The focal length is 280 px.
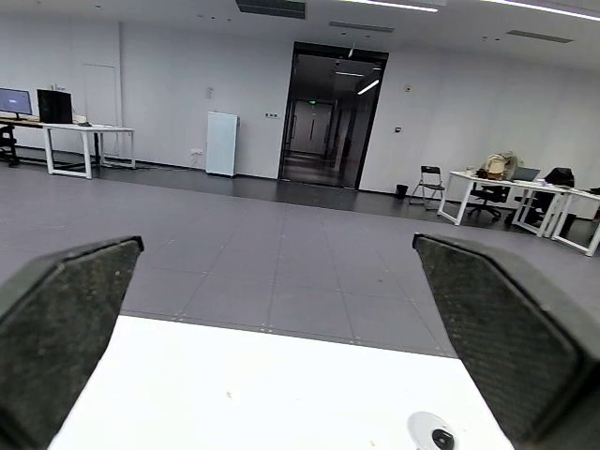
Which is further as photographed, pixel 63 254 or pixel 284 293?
pixel 284 293

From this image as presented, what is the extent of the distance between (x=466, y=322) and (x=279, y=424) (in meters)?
0.31

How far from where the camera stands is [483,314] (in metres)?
0.07

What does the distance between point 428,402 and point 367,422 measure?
9.0 centimetres

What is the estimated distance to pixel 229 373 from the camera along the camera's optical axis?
1.188 ft

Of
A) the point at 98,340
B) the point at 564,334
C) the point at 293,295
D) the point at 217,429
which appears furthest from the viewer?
the point at 293,295

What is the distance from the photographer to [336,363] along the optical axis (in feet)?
1.31

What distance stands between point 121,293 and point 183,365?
32.7 centimetres

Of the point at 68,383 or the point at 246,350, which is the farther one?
the point at 246,350

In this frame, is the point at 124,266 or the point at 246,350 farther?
the point at 246,350

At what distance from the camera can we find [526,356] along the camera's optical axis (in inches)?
2.29

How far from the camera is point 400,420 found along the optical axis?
1.093 feet

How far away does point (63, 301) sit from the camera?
66 mm

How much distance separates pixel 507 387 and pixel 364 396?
13.48 inches

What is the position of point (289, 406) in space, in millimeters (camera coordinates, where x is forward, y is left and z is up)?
(333, 4, -204)

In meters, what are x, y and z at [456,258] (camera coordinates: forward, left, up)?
(0.077, -0.044, -0.007)

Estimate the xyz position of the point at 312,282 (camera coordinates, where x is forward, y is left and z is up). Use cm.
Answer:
(191.4, -13.3, -33.7)

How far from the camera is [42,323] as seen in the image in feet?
0.20

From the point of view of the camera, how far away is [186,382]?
0.34 metres

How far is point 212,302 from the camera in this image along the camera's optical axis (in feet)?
5.18

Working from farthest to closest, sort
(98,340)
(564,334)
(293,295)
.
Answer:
1. (293,295)
2. (98,340)
3. (564,334)

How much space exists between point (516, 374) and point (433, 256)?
3.6 cm

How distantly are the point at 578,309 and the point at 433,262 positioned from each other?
0.116ft
